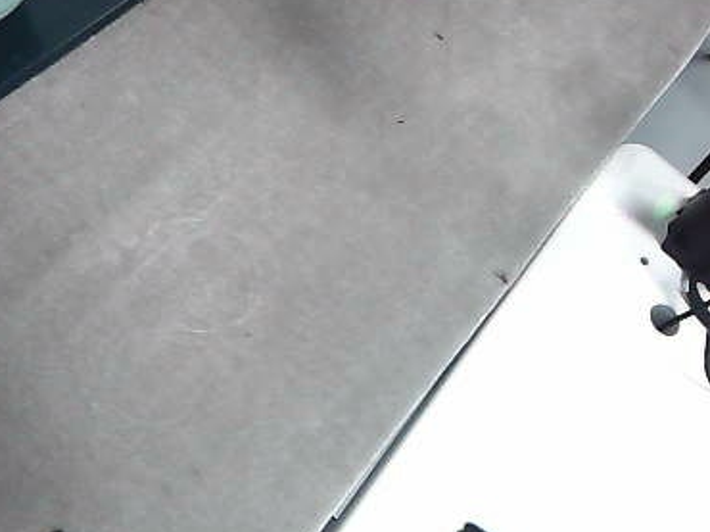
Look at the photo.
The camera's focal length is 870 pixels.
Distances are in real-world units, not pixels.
<question>What is the Euclidean distance between the point at (490, 287) and the point at (563, 52)?</question>
<answer>19.0 centimeters.</answer>
<question>Kindly provide the distance between the point at (691, 383) and the point at (129, 515).</question>
<answer>33.0 centimeters.</answer>
<question>How far do you reckon the point at (490, 223) is from the point at (246, 300)?</question>
<answer>15.8 centimeters.</answer>
<question>Estimate how far from the lens the point at (246, 300) is.</question>
<answer>42.8 centimeters.</answer>
<question>the point at (563, 52) further than 30 centimeters from cam</question>
<answer>Yes.</answer>
